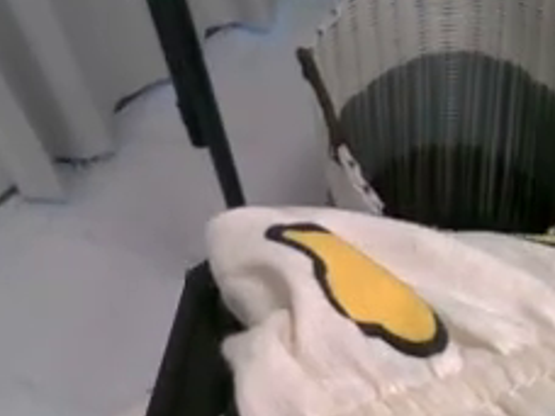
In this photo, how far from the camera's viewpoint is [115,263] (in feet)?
4.65

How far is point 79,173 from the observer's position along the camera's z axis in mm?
1594

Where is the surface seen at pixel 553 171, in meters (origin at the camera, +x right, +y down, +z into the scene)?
(0.369, -0.045, 1.135)

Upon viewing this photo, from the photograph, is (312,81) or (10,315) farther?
(10,315)

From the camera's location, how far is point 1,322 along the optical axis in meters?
1.36

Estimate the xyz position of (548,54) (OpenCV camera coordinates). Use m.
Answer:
(0.328, -0.184, 1.046)

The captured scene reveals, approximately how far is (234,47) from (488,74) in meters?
0.75

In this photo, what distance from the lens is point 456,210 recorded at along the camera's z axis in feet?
4.26

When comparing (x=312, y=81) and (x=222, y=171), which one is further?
(x=222, y=171)

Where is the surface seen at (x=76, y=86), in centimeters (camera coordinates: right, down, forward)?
(-37.6, -22.5, 147.6)

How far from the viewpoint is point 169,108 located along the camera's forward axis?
66.34 inches

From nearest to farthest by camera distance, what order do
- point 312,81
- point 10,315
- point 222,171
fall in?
point 312,81
point 222,171
point 10,315

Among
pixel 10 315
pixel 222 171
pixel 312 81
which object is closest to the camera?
pixel 312 81

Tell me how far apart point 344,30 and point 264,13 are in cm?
76.1

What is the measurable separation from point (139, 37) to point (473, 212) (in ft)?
2.48

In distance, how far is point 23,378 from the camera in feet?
4.19

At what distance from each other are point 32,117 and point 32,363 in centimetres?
47.0

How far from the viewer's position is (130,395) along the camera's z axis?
121.9 centimetres

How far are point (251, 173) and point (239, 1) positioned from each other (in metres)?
0.45

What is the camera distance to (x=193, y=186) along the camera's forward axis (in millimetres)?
1529

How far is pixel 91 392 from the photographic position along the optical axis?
4.065 feet

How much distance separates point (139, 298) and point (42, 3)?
528mm
